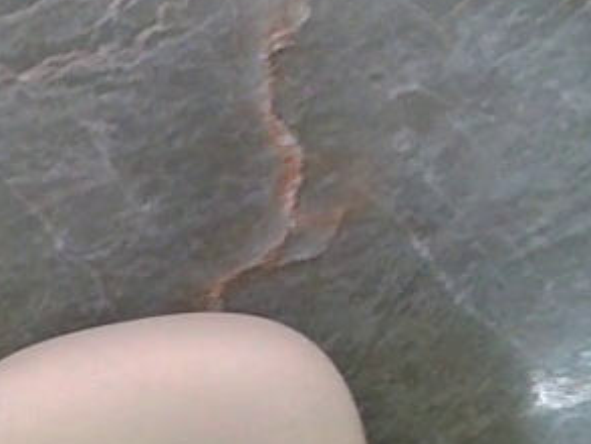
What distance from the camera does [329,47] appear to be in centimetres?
9.0

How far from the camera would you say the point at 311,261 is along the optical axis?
3.64 inches

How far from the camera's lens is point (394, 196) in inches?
3.64

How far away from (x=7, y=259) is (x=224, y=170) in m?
0.027

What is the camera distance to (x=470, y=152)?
3.65 inches

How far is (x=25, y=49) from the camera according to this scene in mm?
86

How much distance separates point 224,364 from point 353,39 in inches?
1.53

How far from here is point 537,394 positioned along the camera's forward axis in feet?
0.317

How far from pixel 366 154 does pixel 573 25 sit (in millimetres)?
26

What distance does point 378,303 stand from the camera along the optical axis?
94 mm

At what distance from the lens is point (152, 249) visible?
0.090 meters

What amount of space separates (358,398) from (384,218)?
21mm

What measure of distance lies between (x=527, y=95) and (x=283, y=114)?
2.7 cm

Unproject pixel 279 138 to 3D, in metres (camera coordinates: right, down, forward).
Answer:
(-0.002, -0.009, 0.090)

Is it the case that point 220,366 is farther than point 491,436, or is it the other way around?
point 491,436

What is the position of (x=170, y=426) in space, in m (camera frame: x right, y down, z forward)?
(-0.012, 0.019, 0.073)

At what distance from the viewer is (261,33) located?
8.9cm

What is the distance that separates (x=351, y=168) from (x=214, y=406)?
0.106 ft

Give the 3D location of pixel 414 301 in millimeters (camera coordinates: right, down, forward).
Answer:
(13, 9, 94)
